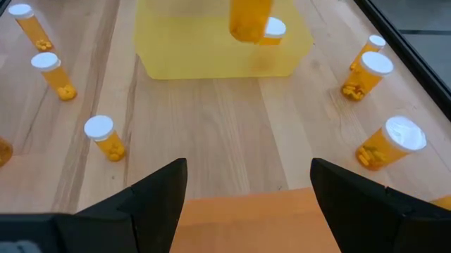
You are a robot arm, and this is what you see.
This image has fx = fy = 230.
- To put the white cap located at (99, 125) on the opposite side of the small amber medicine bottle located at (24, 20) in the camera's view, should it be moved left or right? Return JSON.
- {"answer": "left"}
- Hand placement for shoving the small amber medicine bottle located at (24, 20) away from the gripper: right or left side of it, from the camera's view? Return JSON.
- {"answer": "right"}
